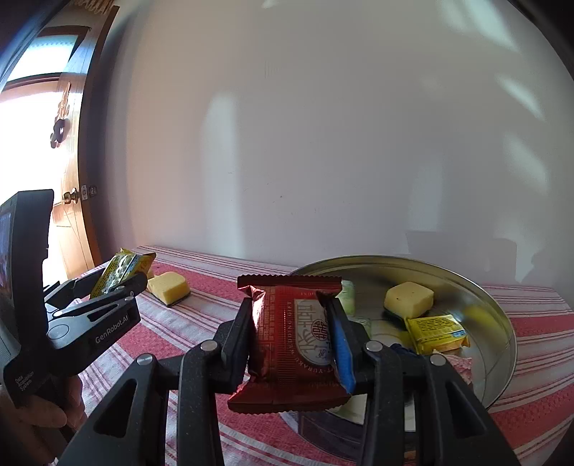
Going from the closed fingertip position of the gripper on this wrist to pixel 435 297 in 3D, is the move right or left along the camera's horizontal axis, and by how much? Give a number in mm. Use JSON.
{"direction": "right", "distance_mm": 200}

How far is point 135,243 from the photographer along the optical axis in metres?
0.609

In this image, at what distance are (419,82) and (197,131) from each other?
1.439 ft

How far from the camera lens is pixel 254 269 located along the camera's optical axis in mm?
432

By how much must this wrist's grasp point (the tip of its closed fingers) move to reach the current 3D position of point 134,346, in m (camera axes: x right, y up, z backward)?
(-0.187, -0.088, -0.076)

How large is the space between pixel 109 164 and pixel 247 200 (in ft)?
2.027

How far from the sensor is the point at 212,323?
268 millimetres

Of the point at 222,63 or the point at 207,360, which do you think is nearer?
the point at 207,360

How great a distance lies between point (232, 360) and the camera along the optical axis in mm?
71

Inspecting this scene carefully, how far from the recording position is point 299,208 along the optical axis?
0.377 meters

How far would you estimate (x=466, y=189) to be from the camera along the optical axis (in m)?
0.256

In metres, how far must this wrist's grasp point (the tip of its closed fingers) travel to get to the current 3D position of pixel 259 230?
0.302

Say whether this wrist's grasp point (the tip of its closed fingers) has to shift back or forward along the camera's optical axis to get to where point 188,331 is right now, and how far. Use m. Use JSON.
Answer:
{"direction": "forward", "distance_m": 0.119}

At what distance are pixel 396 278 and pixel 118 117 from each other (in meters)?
0.892

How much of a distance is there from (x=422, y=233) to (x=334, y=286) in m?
0.277

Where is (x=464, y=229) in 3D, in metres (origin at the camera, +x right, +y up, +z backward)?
(0.294, 0.028, -0.276)

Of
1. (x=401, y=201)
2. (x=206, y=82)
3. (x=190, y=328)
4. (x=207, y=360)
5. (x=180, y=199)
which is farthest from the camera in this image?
(x=180, y=199)

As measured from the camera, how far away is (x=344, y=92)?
283mm

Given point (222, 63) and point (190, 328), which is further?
point (222, 63)

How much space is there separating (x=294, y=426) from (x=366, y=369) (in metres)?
0.118

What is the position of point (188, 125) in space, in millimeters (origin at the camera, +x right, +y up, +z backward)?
(-214, 268, -407)

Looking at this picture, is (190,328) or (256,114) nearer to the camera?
(190,328)

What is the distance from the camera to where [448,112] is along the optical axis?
227 millimetres

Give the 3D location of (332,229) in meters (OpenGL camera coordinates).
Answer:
(0.080, 0.027, -0.366)

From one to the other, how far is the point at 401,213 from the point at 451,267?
0.135 m

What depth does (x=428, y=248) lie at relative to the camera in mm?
311

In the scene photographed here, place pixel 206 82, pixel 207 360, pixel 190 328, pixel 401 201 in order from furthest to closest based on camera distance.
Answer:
pixel 206 82
pixel 401 201
pixel 190 328
pixel 207 360
